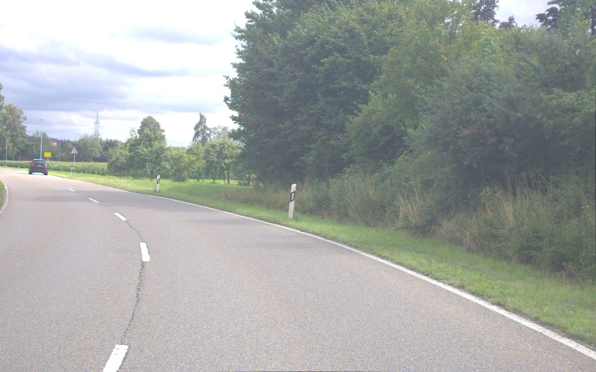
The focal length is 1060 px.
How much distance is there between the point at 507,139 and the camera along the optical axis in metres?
19.6

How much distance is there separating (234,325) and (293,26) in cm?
3638

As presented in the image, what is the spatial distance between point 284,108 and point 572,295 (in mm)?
30170

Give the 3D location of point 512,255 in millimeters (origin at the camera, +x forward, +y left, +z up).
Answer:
(17302, -3522, -1192)

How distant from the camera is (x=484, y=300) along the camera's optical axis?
39.9ft

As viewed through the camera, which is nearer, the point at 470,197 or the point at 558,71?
the point at 558,71

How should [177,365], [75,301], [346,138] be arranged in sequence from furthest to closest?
[346,138] > [75,301] > [177,365]

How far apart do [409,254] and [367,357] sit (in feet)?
30.2

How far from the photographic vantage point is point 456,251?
19.2 m

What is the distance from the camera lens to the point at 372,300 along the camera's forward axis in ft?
40.4

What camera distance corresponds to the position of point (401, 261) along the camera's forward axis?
55.4ft

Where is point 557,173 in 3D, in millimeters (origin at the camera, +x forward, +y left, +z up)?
(19985, -4914, 165)

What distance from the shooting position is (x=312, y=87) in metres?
38.8

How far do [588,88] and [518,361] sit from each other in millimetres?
11992

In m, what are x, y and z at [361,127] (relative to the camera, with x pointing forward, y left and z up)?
(32.94, -2.03, 1.69)

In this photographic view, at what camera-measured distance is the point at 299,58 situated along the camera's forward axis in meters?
39.5

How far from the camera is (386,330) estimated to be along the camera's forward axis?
10020 mm

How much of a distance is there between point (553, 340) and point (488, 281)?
433 centimetres

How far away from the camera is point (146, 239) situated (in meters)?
22.2

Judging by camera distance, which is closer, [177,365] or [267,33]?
[177,365]

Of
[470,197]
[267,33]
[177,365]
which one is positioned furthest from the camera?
[267,33]

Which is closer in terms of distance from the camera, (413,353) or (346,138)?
(413,353)

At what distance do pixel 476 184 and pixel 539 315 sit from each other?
398 inches
